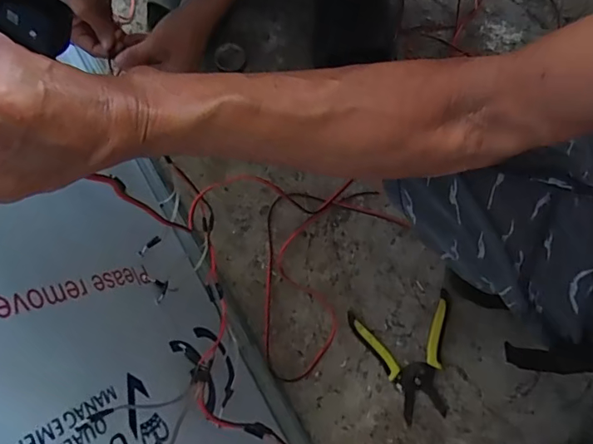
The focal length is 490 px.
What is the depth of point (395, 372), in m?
0.65
